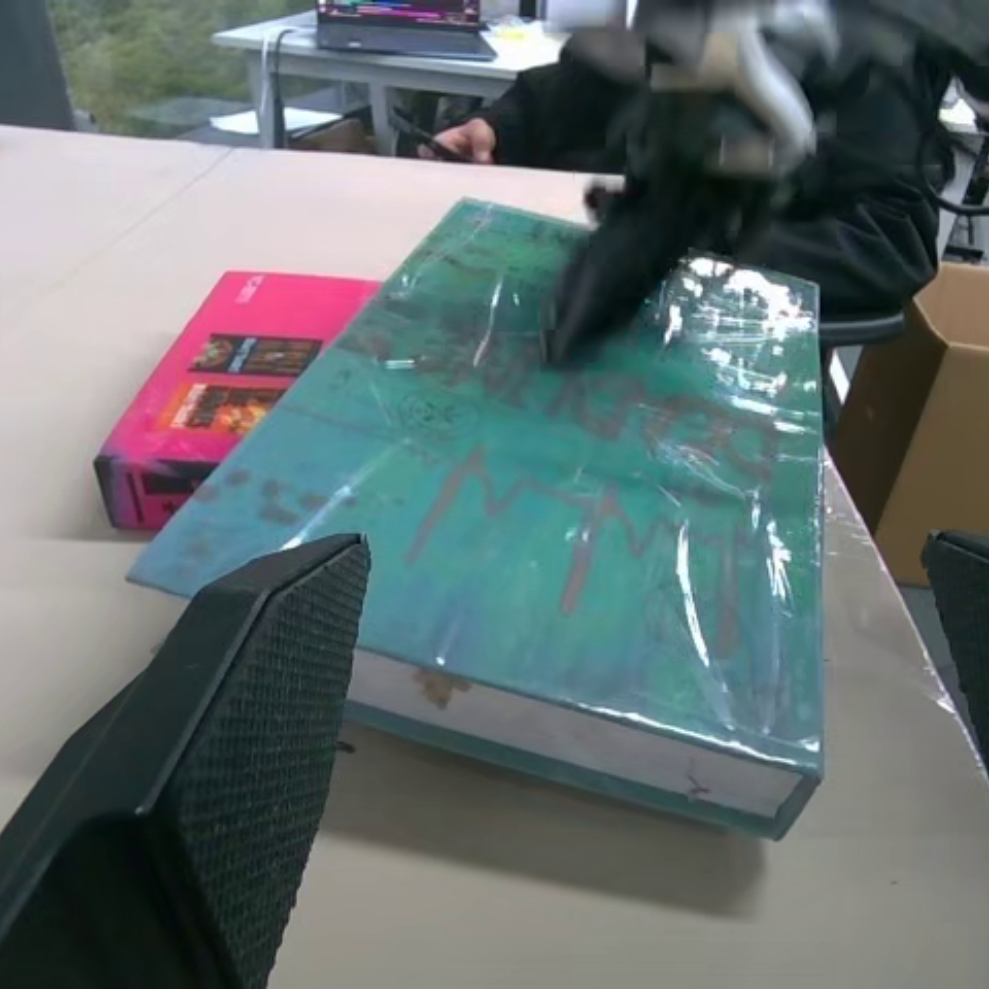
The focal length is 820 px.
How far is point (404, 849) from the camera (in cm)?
18.4
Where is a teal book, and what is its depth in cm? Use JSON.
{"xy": [594, 608], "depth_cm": 19.6}
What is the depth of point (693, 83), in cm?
25.8
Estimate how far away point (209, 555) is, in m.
0.194
